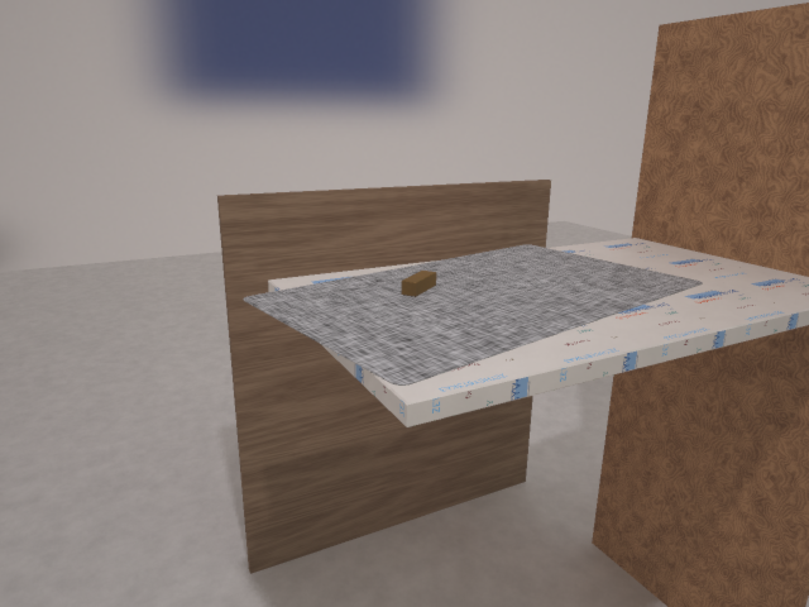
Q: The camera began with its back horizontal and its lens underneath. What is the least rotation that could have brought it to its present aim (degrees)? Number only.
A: 72
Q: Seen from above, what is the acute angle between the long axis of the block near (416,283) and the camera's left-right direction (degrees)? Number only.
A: 62
